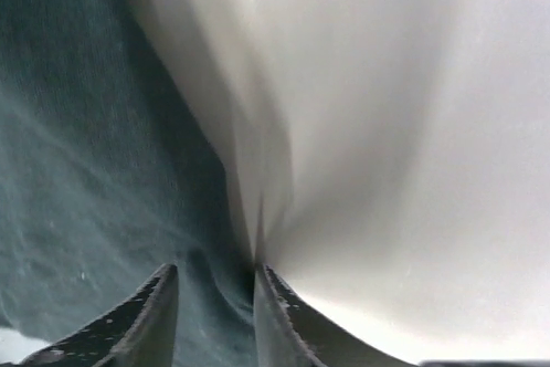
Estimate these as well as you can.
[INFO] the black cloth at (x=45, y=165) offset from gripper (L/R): left by 6 cm
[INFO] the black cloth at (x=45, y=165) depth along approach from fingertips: 3 cm
